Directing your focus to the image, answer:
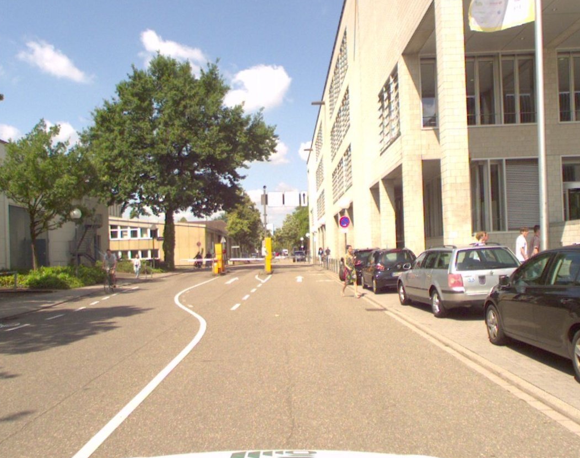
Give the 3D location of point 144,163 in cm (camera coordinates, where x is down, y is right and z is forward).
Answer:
(-536, -1220, 4396)

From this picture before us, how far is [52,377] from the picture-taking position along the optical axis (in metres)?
6.49

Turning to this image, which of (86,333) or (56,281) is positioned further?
(56,281)

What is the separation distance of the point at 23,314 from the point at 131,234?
2008 inches

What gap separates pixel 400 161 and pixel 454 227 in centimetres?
712

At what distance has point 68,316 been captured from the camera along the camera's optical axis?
1358 centimetres

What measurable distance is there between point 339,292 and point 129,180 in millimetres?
25844

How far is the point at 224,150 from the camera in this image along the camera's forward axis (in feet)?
130

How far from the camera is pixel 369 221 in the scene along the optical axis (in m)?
31.1

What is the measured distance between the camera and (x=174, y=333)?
9.87m

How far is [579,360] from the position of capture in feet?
19.0

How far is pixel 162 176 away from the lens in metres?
46.4

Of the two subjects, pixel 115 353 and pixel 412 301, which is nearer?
pixel 115 353

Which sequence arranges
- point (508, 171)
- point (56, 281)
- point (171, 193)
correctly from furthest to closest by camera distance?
point (171, 193)
point (56, 281)
point (508, 171)

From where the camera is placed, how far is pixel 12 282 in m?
24.6

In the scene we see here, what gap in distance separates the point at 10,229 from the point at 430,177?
83.8 feet

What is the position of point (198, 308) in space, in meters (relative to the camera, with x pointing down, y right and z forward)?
(2.15, -2.53, 14.32)

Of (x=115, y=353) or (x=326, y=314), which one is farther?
(x=326, y=314)

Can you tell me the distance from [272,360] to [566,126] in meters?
19.0

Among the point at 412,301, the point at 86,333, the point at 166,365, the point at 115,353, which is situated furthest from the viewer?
the point at 412,301

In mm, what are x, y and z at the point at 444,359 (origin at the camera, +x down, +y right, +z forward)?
(1773, 2108, 7389)

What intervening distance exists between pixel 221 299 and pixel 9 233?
21983 millimetres

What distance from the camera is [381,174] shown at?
26.8 metres
